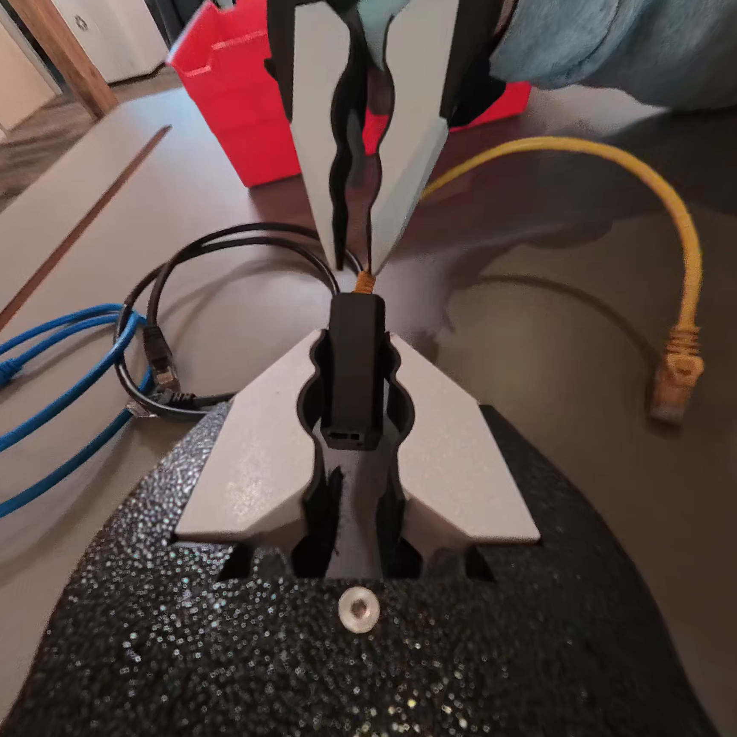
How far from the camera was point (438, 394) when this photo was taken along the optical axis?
0.099m

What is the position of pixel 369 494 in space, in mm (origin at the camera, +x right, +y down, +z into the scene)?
(0, 58, 156)

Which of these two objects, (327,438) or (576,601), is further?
(327,438)

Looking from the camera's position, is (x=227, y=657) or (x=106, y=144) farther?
(x=106, y=144)

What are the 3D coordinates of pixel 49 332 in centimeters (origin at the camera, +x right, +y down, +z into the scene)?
(-25.5, -2.8, 26.5)

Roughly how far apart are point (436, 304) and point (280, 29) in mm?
146

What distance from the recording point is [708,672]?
0.361 ft

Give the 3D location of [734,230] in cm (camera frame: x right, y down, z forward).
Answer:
(20.6, -7.7, 20.3)

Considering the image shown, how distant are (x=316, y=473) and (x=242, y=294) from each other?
208 mm

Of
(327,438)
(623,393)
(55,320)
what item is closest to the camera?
(327,438)

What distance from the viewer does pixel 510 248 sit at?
22.7 centimetres

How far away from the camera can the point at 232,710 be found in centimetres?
4.0

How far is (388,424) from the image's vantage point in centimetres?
17.4

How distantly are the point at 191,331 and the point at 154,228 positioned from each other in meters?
0.164

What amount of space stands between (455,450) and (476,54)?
0.141 m

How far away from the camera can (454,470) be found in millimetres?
76

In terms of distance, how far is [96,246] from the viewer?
32.8 cm

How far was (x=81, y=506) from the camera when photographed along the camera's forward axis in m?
0.176

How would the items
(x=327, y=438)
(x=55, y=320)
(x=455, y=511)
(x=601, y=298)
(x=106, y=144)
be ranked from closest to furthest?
(x=455, y=511)
(x=327, y=438)
(x=601, y=298)
(x=55, y=320)
(x=106, y=144)

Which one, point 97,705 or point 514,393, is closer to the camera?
point 97,705

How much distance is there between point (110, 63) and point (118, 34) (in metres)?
0.307

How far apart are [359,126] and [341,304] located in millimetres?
111

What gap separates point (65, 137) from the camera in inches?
108.39
